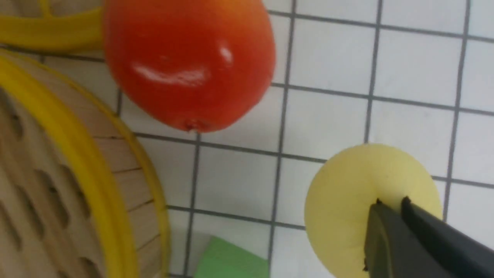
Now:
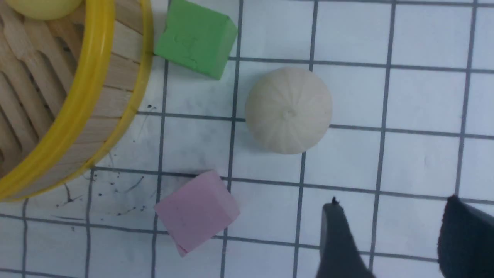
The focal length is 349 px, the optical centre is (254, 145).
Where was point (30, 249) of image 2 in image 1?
out of view
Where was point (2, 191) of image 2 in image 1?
out of view
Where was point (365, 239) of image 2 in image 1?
out of view
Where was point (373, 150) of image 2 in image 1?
out of view
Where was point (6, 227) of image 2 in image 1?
out of view
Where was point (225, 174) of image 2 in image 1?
out of view
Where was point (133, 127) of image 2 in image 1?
out of view
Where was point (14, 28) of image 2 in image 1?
[1, 254]
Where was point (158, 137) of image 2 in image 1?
out of view
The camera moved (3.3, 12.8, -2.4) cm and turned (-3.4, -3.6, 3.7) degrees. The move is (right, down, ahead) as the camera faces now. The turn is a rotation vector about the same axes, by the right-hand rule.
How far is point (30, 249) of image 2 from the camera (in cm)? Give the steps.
Same point in image 1: out of view, so can't triangulate
Estimated depth ≈ 25.4 cm
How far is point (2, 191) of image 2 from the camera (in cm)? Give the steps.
Same point in image 1: out of view, so can't triangulate
Estimated depth ≈ 18.4 cm
